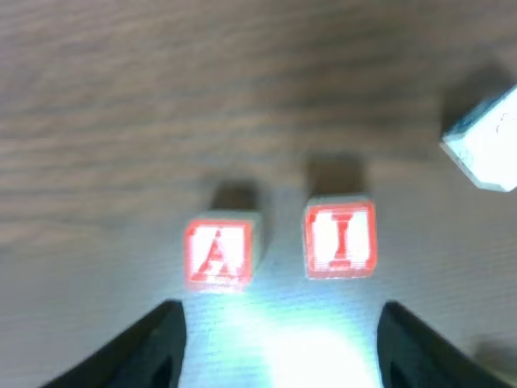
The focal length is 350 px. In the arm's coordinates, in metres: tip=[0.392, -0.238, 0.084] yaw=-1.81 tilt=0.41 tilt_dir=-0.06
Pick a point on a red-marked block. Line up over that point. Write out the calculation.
Red-marked block: at (341, 257)
Going straight down, the gripper lands at: (289, 247)
Gap right in the image ≈ 0.025 m
Gap up in the image ≈ 0.003 m
Image right, in the arm's axes = (cos(yaw), sin(yaw)) = (cos(-1.81), sin(-1.81)) = (-0.237, -0.972)
Image up, in the arm's axes = (-sin(yaw), cos(yaw)) = (0.972, -0.237)
Move = gap right * image right + gap up * image up = 0.025 * (-0.237, -0.972) + 0.003 * (0.972, -0.237) = (-0.003, -0.025) m
New position = tip + move = (0.392, -0.238) + (-0.003, -0.025) = (0.389, -0.263) m
Length of the move = sqrt((-0.003)^2 + (-0.025)^2) = 0.025 m
Lined up already (within 0.02 m)? 0.025 >= 0.02, so no
